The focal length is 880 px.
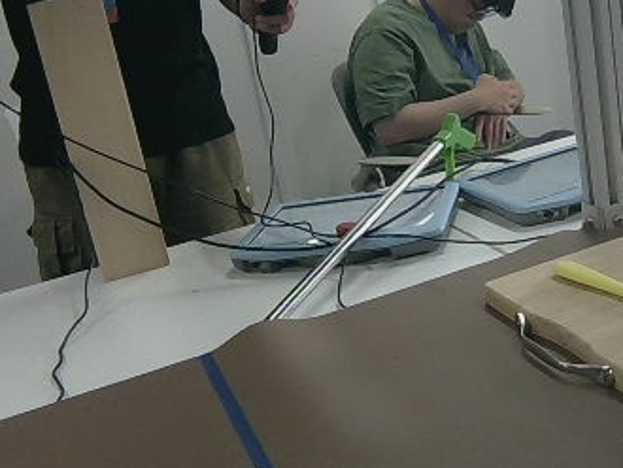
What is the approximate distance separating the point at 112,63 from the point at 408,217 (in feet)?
1.502

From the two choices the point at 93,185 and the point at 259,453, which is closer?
the point at 259,453

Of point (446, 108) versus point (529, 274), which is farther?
point (446, 108)

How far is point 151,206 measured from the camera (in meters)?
1.296

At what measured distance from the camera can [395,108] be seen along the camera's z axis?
2.032 metres

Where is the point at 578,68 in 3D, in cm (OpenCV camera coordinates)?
(23.1, -14.4, 73.8)

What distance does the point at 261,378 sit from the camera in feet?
2.148

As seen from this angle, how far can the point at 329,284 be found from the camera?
3.638 ft

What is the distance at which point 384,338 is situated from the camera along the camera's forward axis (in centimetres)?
67.1

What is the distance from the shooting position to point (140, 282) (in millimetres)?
1278

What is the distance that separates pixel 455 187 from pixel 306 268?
26.6 centimetres

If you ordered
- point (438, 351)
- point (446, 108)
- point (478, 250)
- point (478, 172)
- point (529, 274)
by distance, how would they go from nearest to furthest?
point (438, 351)
point (529, 274)
point (478, 250)
point (478, 172)
point (446, 108)

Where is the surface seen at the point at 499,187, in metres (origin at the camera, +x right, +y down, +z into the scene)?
(0.272, -0.067, 1.255)

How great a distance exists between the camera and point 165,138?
5.198ft

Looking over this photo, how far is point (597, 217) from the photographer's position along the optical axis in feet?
2.546

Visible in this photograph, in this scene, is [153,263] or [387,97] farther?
[387,97]

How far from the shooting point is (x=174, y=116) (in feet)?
5.181

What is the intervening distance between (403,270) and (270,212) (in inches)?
12.95

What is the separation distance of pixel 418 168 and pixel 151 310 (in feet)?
1.347

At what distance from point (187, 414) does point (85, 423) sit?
3.03 inches

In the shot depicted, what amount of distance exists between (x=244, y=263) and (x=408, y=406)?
0.680m

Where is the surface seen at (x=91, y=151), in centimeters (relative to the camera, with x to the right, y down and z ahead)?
(-30.0, -11.4, 125.3)

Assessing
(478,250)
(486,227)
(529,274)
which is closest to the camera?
(529,274)
